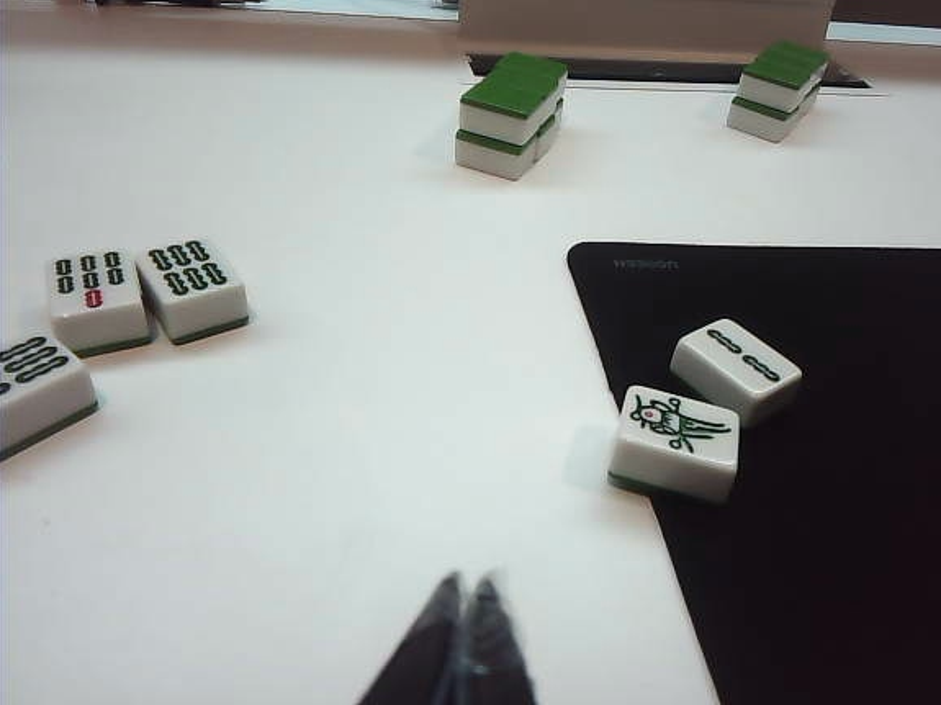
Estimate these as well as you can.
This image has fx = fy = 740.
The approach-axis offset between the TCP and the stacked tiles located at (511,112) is 38.6cm.
